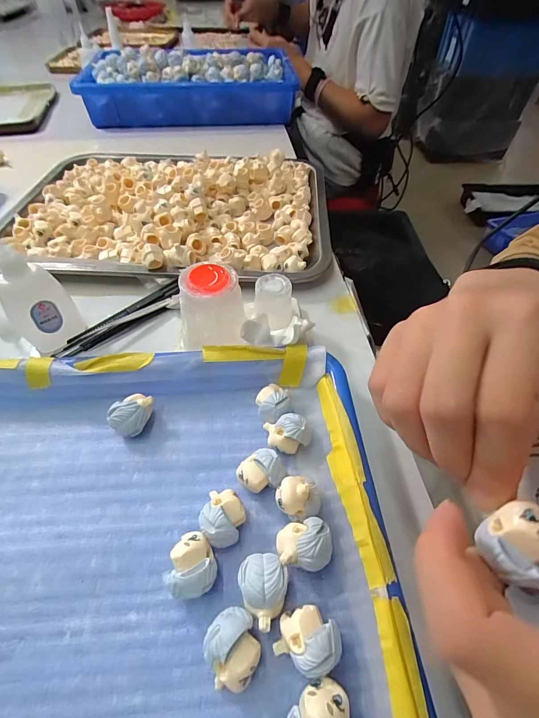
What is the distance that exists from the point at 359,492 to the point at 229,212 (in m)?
0.339

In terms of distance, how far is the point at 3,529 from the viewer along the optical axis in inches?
7.51

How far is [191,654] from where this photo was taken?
6.34 inches

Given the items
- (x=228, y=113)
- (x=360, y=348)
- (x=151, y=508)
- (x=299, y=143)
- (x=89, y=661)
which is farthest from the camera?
(x=299, y=143)

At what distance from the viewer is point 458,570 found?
0.330ft

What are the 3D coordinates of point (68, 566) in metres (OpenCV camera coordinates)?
(-0.104, 0.108, 0.179)

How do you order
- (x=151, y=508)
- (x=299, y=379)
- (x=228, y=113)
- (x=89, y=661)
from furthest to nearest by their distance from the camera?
(x=228, y=113)
(x=299, y=379)
(x=151, y=508)
(x=89, y=661)

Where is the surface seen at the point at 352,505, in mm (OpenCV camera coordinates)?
(44, 78, 182)

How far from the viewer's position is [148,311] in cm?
30.2

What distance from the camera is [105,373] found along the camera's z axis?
23.4cm

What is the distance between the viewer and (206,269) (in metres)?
0.235

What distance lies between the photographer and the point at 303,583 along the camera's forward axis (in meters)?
0.180

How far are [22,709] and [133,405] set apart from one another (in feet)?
0.470

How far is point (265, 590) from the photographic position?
15.8 centimetres

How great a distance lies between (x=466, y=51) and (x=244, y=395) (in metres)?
2.604

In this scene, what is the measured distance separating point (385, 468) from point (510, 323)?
130mm

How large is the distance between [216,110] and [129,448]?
0.607 m

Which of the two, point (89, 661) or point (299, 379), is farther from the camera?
point (299, 379)

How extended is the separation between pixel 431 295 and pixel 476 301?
458 mm

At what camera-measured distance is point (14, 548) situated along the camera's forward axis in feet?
0.605

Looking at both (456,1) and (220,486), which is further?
(456,1)

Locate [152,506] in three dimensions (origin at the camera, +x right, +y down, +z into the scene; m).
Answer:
(-0.069, 0.086, 0.202)
